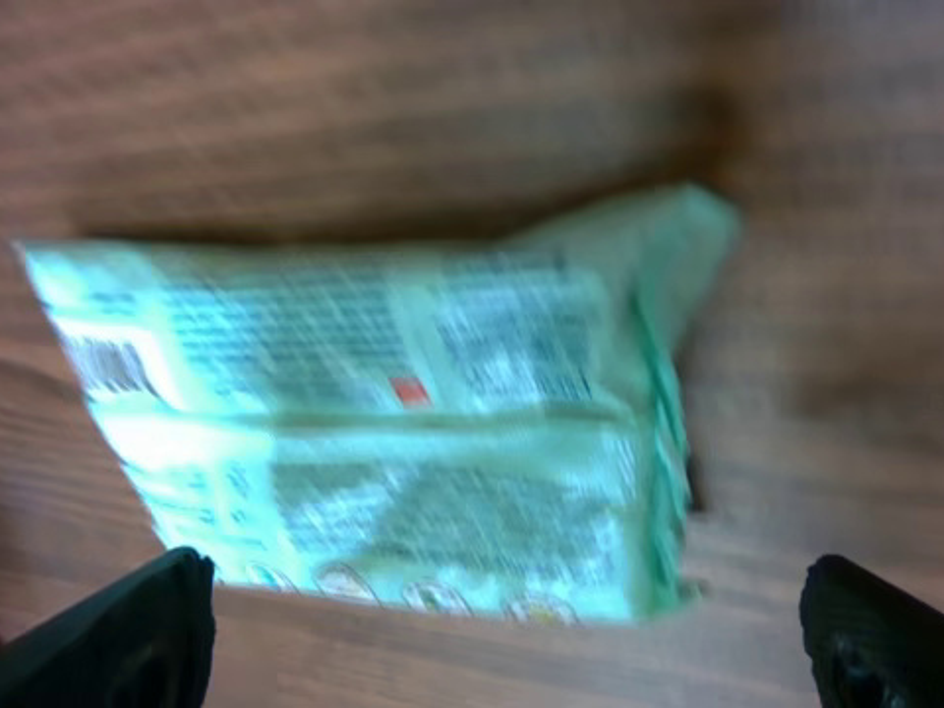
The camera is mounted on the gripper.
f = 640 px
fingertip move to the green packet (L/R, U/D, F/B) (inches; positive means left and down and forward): [0.9, -0.7, 0.7]
